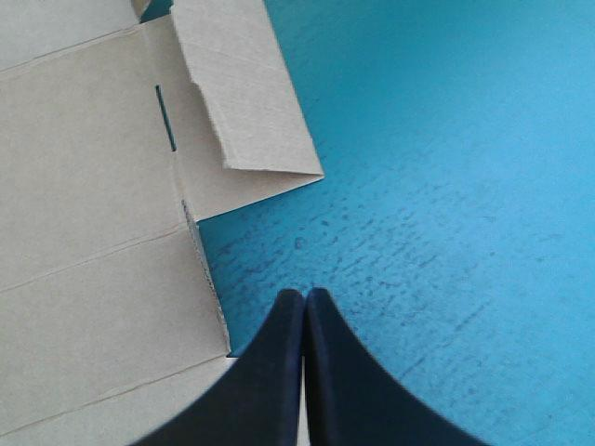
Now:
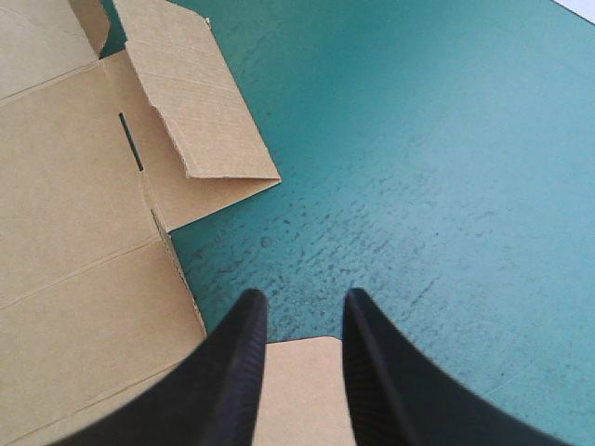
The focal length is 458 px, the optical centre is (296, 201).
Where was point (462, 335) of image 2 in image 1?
[512, 371]
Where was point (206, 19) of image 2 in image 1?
out of view
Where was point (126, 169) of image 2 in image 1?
[158, 148]
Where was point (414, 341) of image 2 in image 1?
[456, 371]
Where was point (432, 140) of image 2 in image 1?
[497, 147]
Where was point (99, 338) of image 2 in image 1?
[114, 329]
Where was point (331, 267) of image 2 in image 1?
[369, 278]
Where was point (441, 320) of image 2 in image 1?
[489, 350]
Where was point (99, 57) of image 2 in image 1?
[141, 20]
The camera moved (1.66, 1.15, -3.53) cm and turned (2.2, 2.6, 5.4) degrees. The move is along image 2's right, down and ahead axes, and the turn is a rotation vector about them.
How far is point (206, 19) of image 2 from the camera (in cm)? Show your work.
In image 1: out of view, so can't triangulate
Depth ≈ 43.0 cm
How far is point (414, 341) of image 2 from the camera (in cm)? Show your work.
In image 1: (456, 371)
Lens distortion: small
Without the rotation = (456, 371) rotated by (-2.2, -2.6, -5.4) degrees = (451, 374)
Shift in x = 451 - 414 = 37 px
Pixels from centre = 451 - 296 = 155 px
Depth = (focal length * move right - pixels from centre * move ahead) / shift = (458 * 1.66 - 155 * (-3.53)) / 37 = (760.28 - (-547.15)) / 37 = 1307.43 / 37 = 35.3 cm
